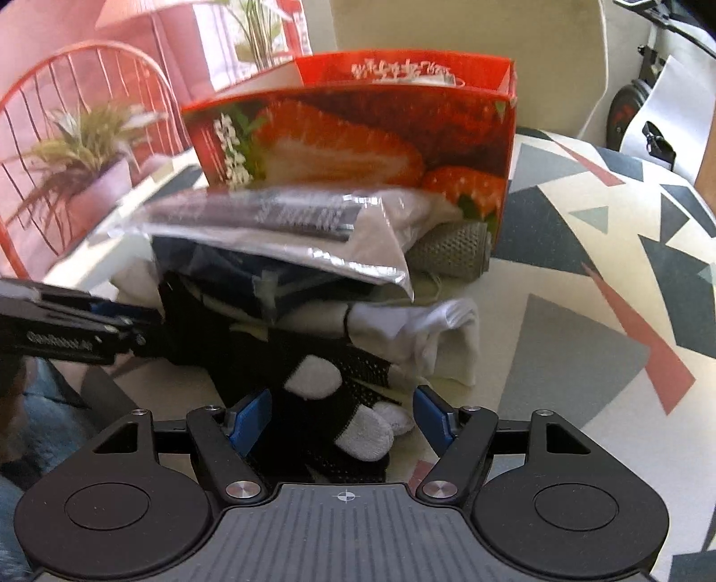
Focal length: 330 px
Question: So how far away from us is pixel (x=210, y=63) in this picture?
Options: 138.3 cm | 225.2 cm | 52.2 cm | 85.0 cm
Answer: 52.2 cm

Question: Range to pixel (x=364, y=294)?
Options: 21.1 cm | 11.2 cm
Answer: 21.1 cm

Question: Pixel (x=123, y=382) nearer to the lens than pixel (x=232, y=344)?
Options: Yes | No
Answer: No

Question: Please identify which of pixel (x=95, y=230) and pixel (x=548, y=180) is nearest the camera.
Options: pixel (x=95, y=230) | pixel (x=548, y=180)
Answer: pixel (x=548, y=180)

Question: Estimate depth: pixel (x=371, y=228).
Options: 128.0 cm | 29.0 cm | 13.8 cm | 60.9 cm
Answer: 13.8 cm

